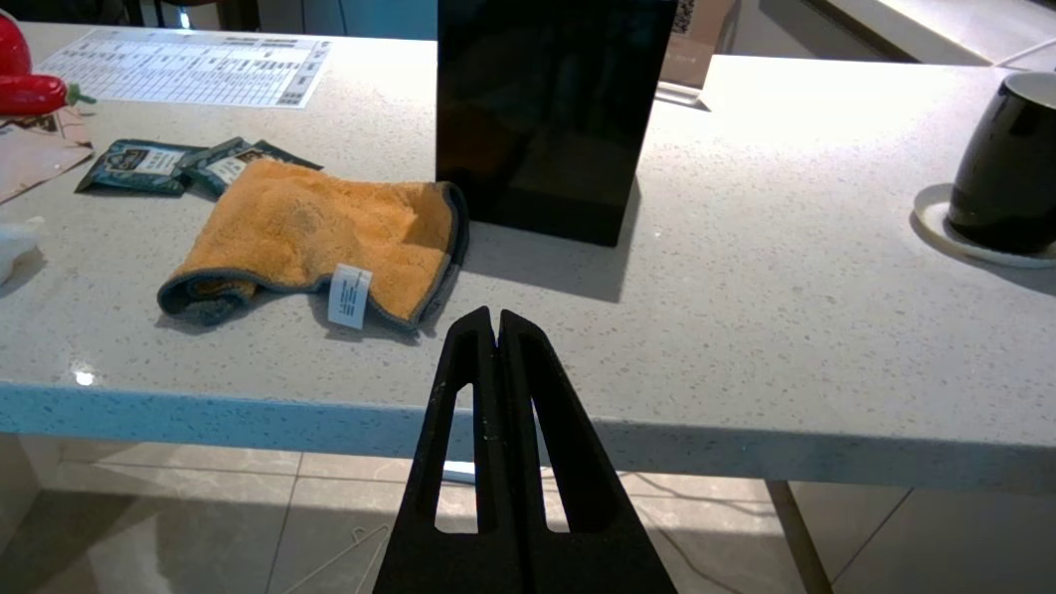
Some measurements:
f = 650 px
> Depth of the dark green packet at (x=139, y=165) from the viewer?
50.4 centimeters
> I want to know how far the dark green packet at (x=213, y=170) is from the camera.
49.2 centimeters
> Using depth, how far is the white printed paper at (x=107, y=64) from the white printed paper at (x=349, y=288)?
54.3 centimeters
